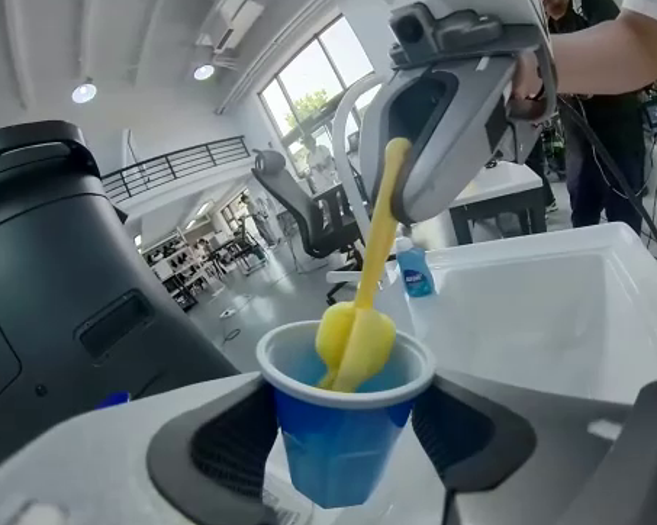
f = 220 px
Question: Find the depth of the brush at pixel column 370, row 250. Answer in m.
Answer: Roughly 0.104 metres from the viewpoint.

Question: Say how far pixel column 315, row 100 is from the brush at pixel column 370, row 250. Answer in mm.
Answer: Somewhere around 5748 millimetres.

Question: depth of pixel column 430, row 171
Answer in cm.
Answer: 8.5 centimetres.

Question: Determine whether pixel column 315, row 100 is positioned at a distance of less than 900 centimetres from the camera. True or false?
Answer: true

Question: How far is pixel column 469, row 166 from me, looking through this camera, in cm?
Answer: About 8.7 centimetres from the camera.

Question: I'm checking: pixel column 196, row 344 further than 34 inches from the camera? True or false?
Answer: false

